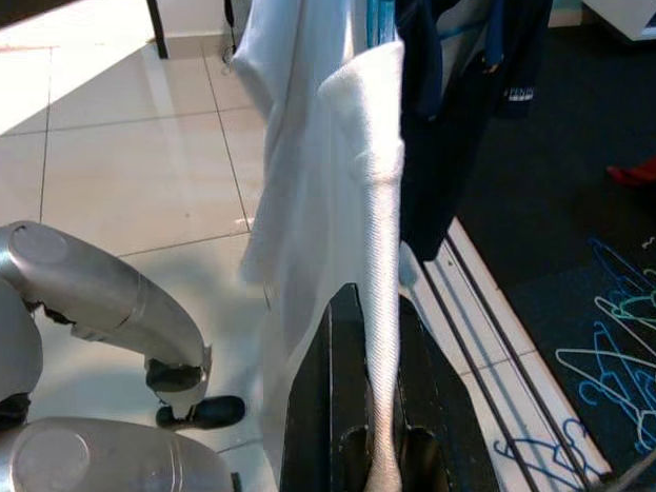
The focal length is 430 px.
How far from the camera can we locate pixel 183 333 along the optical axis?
2.005 feet

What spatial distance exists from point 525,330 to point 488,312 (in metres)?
0.108

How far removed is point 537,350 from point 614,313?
0.273m

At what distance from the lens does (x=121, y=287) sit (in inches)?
20.07

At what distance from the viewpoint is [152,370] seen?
0.646 metres

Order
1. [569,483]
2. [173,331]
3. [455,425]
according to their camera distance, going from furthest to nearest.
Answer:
[569,483]
[173,331]
[455,425]

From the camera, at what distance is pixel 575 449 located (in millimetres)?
935

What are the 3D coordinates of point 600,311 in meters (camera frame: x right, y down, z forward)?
(0.742, 0.178, 1.137)

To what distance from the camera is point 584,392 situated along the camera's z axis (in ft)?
3.315

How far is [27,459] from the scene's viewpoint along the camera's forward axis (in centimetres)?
32.5

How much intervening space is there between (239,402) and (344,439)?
3.042ft

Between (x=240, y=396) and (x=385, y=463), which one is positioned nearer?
(x=385, y=463)

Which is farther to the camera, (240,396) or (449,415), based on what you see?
(240,396)

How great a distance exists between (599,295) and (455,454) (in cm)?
133.2

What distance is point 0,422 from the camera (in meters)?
0.351

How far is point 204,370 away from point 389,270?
2.264 ft

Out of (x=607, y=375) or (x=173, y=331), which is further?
(x=607, y=375)

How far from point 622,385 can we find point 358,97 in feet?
4.080

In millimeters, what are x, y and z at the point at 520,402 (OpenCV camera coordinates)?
(451, 367, 983)

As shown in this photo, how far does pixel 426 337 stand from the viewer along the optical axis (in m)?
0.080

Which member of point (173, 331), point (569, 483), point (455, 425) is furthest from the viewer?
point (569, 483)

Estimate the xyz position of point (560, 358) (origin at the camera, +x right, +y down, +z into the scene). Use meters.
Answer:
(0.584, 0.283, 1.052)

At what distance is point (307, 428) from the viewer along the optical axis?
6.5cm
